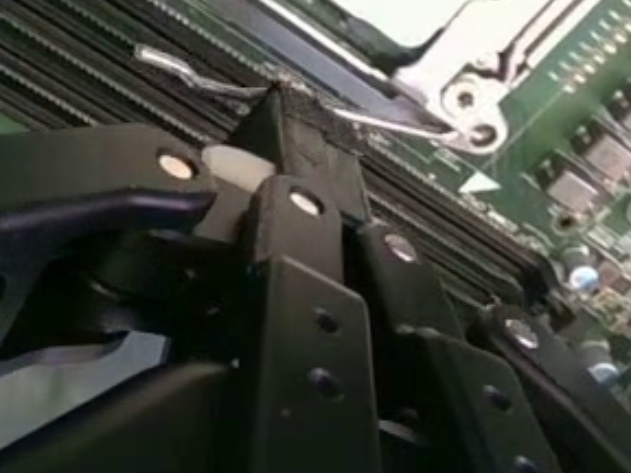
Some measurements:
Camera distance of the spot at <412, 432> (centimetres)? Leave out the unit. 10.0
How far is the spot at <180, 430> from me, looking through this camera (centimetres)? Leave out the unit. 8.1
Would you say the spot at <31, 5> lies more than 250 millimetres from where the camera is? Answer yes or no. no
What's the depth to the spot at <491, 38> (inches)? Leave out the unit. 6.7
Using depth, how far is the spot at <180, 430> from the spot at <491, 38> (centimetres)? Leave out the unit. 11.5
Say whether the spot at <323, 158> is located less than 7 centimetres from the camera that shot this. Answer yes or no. no
